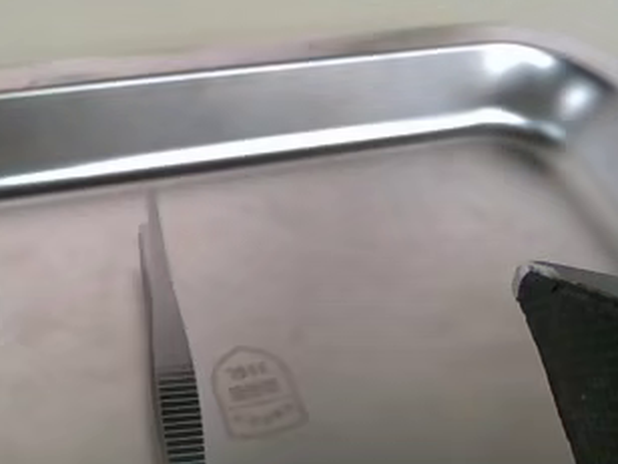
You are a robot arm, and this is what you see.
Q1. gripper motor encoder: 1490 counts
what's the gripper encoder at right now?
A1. 1490 counts

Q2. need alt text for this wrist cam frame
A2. Metal tweezers with a ridged grip lie in a shiny metal tray, with a dark gripper tip at the right edge.

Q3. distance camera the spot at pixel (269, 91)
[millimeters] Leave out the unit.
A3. 210

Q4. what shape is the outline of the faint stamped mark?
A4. Shield or badge shape

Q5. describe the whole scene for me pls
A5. The view looks down into a shiny metal tray with a raised rim and a rounded corner at the upper right. Slim metal tweezers lie on the left, pointing toward the rim, next to a faint stamped logo. A dark gripper tip pokes in from the right, and a pale surface shows beyond the tray.

